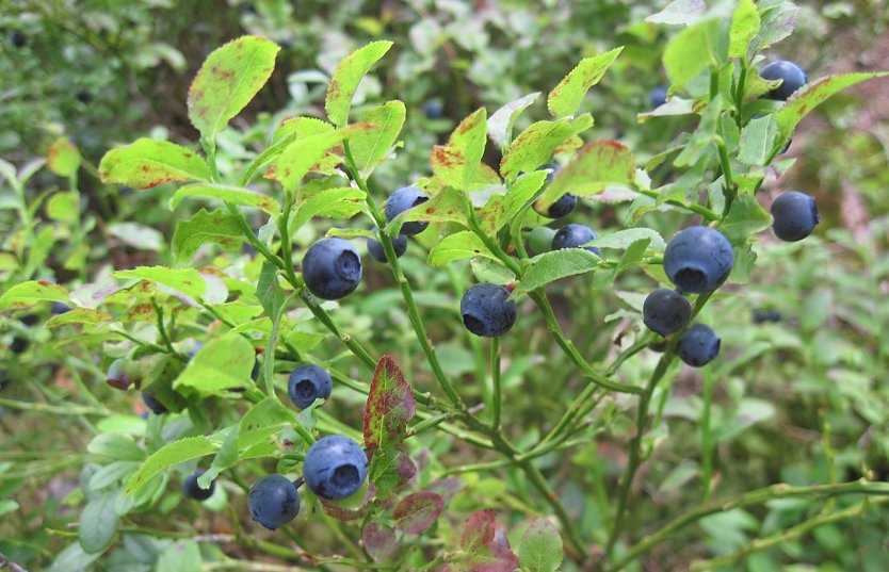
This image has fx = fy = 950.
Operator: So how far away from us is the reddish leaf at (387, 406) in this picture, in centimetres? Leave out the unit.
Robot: 13.7
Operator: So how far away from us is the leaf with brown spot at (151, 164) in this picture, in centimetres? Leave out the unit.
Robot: 12.7
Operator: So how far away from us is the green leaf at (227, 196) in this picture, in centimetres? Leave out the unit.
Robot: 11.7
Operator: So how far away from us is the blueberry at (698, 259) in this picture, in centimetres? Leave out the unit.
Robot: 12.3
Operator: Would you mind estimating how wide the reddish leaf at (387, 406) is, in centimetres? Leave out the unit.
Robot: 0.7
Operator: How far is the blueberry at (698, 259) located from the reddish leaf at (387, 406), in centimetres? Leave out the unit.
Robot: 4.8
